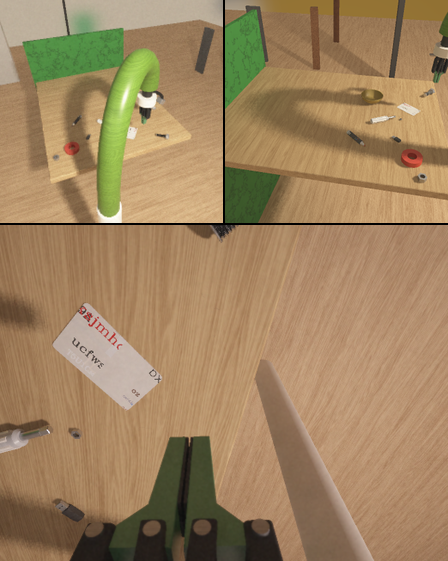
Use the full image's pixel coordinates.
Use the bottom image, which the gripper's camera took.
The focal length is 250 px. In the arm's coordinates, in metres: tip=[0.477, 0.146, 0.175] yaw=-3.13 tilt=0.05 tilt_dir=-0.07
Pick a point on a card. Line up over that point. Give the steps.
Card: pixel (107, 358)
Spot straight below the gripper: (206, 360)
Gap right in the image ≈ -0.090 m
Gap up in the image ≈ 0.004 m
Image right, in the arm's axes = (cos(yaw), sin(yaw)) = (cos(-3.13), sin(-3.13)) = (-1.000, -0.012)
Image up, in the arm's axes = (-sin(yaw), cos(yaw)) = (0.012, -1.000)
Move = gap right * image right + gap up * image up = -0.090 * (-1.000, -0.012) + 0.004 * (0.012, -1.000) = (0.090, -0.003) m
Goal = tip + move = (0.477, 0.146) + (0.090, -0.003) = (0.567, 0.143) m
Length of the move = sqrt(0.090^2 + (-0.003)^2) = 0.090 m
Lined up already (within 0.02 m)? 0.090 >= 0.02, so no
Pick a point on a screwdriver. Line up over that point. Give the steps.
Screwdriver: pixel (4, 442)
Spot straight below the gripper: (206, 360)
Gap right in the image ≈ -0.210 m
Gap up in the image ≈ -0.077 m
Image right, in the arm's axes = (cos(yaw), sin(yaw)) = (cos(-3.13), sin(-3.13)) = (-1.000, -0.012)
Image up, in the arm's axes = (-sin(yaw), cos(yaw)) = (0.012, -1.000)
Move = gap right * image right + gap up * image up = -0.210 * (-1.000, -0.012) + (-0.077) * (0.012, -1.000) = (0.209, 0.080) m
Goal = tip + move = (0.477, 0.146) + (0.209, 0.080) = (0.686, 0.226) m
Length of the move = sqrt(0.209^2 + 0.080^2) = 0.224 m
Lined up already (within 0.02 m)? 0.224 >= 0.02, so no
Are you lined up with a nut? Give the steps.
Nut: pixel (78, 432)
Spot straight below the gripper: (206, 360)
Gap right in the image ≈ -0.137 m
Gap up in the image ≈ -0.074 m
Image right, in the arm's axes = (cos(yaw), sin(yaw)) = (cos(-3.13), sin(-3.13)) = (-1.000, -0.012)
Image up, in the arm's axes = (-sin(yaw), cos(yaw)) = (0.012, -1.000)
Move = gap right * image right + gap up * image up = -0.137 * (-1.000, -0.012) + (-0.074) * (0.012, -1.000) = (0.136, 0.076) m
Goal = tip + move = (0.477, 0.146) + (0.136, 0.076) = (0.613, 0.222) m
Length of the move = sqrt(0.136^2 + 0.076^2) = 0.156 m
Lined up (within 0.02 m)? 0.156 >= 0.02, so no
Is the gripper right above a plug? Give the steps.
Plug: pixel (70, 511)
Spot straight below the gripper: (206, 360)
Gap right in the image ≈ -0.182 m
Gap up in the image ≈ -0.194 m
Image right, in the arm's axes = (cos(yaw), sin(yaw)) = (cos(-3.13), sin(-3.13)) = (-1.000, -0.012)
Image up, in the arm's axes = (-sin(yaw), cos(yaw)) = (0.012, -1.000)
Move = gap right * image right + gap up * image up = -0.182 * (-1.000, -0.012) + (-0.194) * (0.012, -1.000) = (0.180, 0.196) m
Goal = tip + move = (0.477, 0.146) + (0.180, 0.196) = (0.657, 0.342) m
Length of the move = sqrt(0.180^2 + 0.196^2) = 0.266 m
Lined up (within 0.02 m)? 0.266 >= 0.02, so no
